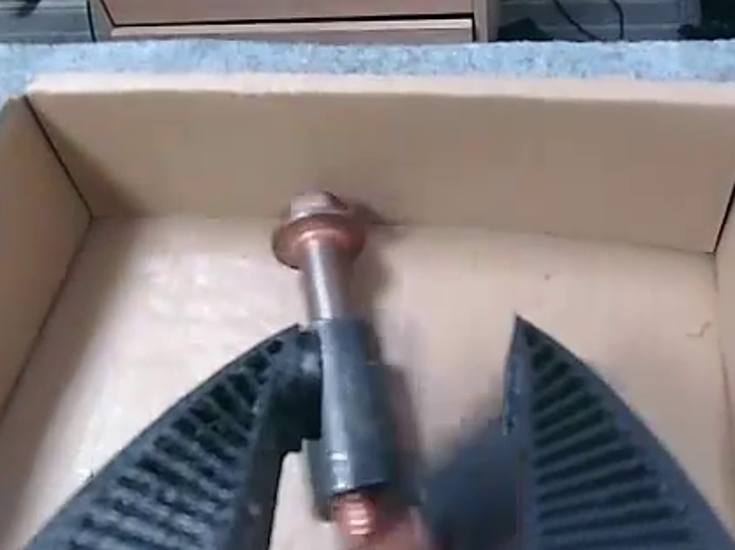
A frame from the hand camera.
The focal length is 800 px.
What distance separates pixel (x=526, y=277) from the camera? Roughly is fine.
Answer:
165 mm.
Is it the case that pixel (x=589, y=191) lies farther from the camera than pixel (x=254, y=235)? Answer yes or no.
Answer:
No.
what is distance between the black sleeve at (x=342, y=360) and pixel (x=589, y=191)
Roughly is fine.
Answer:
59 mm.
